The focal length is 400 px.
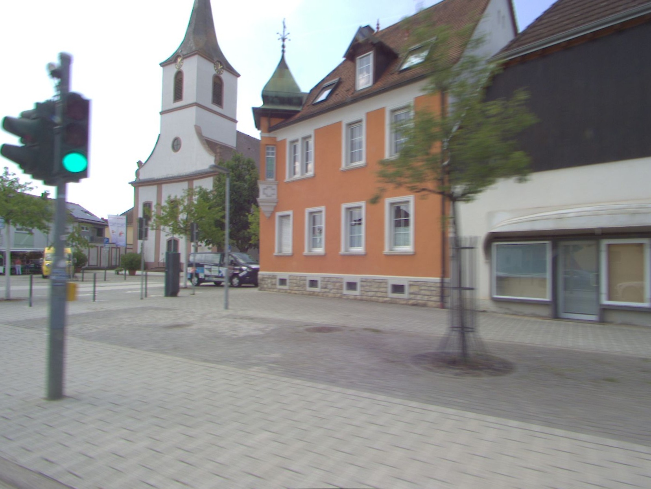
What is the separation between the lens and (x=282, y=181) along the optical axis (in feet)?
63.3

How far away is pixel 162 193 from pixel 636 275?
170ft

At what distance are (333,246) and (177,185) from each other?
3973cm

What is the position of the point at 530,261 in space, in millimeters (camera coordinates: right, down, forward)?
(5774, 456, 11100)

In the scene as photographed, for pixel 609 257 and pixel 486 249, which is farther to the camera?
pixel 486 249

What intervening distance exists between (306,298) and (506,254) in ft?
26.0

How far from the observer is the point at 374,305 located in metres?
14.1

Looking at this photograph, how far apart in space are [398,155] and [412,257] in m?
8.72

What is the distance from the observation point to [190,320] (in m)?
9.90

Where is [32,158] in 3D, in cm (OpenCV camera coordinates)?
(-291, -82, 406)

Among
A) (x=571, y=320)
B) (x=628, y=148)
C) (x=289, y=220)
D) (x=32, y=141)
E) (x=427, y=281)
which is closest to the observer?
(x=32, y=141)

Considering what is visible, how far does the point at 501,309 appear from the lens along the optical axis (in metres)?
11.7

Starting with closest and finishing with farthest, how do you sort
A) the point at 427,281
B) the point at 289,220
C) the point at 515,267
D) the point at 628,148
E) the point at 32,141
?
the point at 32,141 → the point at 628,148 → the point at 515,267 → the point at 427,281 → the point at 289,220

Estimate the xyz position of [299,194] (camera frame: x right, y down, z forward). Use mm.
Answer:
(-1175, -2172, 18356)

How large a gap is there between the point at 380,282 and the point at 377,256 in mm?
941

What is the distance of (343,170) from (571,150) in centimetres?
828

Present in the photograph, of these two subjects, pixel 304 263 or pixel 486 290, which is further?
pixel 304 263

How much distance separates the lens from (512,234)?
11.6 metres

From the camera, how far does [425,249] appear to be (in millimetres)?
13641

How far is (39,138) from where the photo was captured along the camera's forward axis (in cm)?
406

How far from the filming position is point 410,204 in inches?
562

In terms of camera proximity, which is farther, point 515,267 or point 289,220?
point 289,220

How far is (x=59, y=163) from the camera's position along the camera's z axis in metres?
4.26
